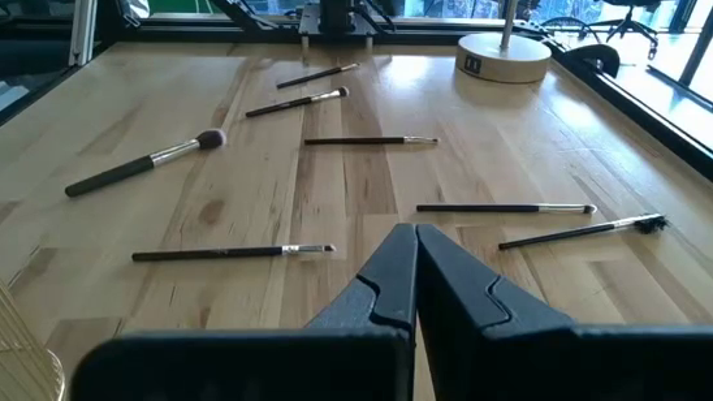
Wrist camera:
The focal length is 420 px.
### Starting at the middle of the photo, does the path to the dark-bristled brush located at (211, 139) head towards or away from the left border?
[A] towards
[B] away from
A

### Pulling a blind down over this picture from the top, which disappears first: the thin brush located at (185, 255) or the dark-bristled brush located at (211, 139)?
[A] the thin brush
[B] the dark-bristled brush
B

